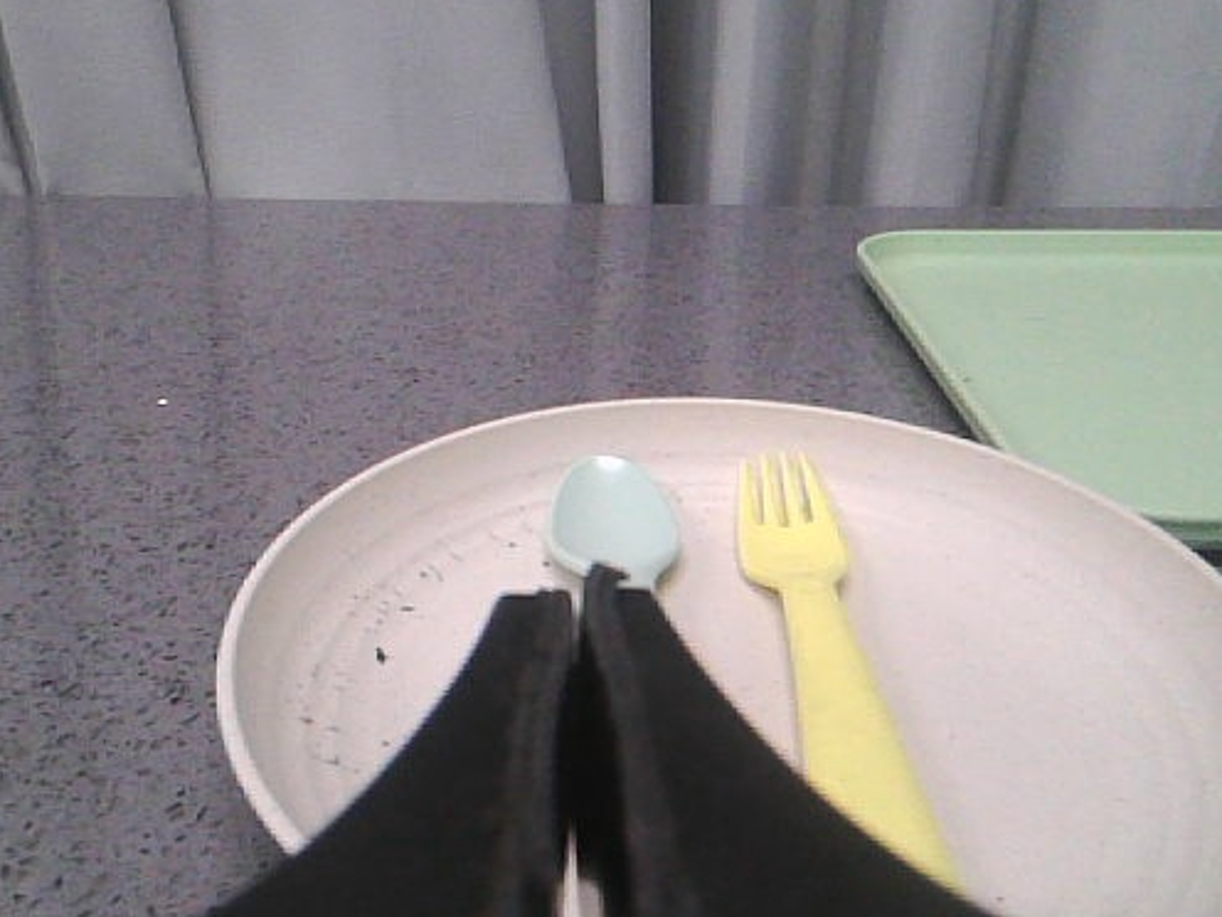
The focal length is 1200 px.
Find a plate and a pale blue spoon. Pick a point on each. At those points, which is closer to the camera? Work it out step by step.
Plate: pixel (1065, 688), depth ≈ 25.5 cm
Pale blue spoon: pixel (612, 516), depth ≈ 30.5 cm
Depths: 25.5 < 30.5
Answer: plate
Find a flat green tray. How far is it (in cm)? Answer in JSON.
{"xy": [1164, 370], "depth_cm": 42.1}
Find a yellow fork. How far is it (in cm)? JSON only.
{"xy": [831, 681], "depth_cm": 24.5}
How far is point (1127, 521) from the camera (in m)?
0.273
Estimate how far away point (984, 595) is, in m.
0.285
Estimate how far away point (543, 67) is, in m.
0.630
